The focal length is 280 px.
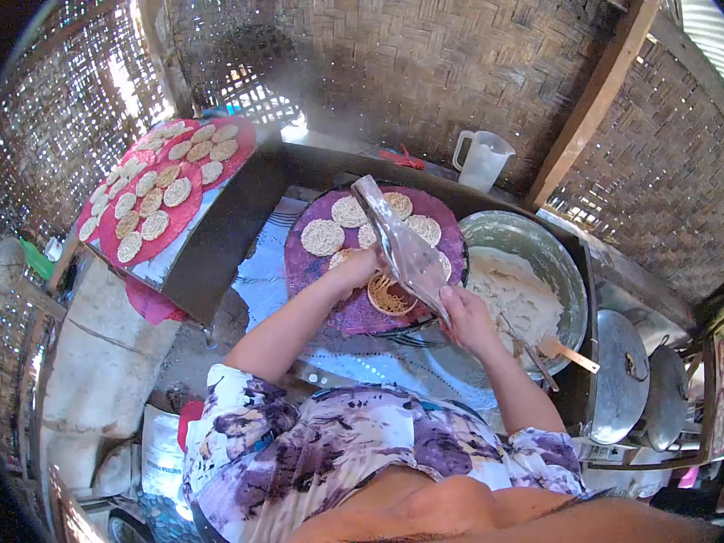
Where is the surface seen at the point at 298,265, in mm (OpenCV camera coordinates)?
(-116, -11, 497)

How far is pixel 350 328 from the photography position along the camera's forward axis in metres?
0.444

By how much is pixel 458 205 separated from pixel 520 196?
24.2 centimetres

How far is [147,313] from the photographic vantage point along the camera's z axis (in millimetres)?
643

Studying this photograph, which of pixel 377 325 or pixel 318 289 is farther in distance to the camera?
pixel 377 325

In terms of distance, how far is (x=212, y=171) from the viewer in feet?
1.875

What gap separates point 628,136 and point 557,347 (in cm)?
61.0

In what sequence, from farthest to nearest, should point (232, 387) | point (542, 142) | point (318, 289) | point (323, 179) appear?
point (323, 179) → point (542, 142) → point (318, 289) → point (232, 387)

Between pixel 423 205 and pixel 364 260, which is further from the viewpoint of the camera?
pixel 423 205

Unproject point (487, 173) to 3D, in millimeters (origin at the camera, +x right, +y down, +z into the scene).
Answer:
(346, -277, 684)

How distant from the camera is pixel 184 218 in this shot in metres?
0.517

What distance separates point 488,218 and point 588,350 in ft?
1.372

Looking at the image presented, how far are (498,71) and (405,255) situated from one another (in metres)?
0.543

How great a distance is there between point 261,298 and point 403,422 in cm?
51.8

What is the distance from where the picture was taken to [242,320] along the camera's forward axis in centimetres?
66.5

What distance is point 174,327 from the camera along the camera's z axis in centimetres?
131.6

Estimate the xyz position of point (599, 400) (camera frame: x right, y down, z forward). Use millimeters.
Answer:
(634, 355, 482)

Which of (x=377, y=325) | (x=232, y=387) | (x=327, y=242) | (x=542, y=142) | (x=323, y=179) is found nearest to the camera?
(x=232, y=387)

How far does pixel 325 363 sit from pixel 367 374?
0.100m

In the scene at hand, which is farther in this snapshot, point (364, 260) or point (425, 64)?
point (425, 64)

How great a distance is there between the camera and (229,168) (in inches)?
23.04

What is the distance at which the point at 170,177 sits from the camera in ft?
1.821

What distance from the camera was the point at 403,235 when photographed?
0.352 metres
